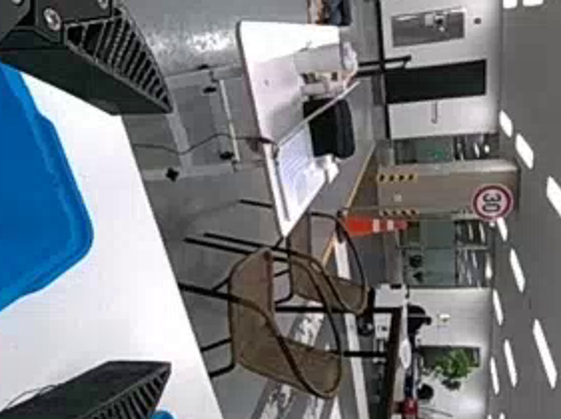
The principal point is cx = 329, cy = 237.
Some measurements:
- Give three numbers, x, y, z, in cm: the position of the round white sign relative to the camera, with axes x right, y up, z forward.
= [189.6, 40.8, 498.4]
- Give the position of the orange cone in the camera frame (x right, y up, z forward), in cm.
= [52.7, 15.9, 515.6]
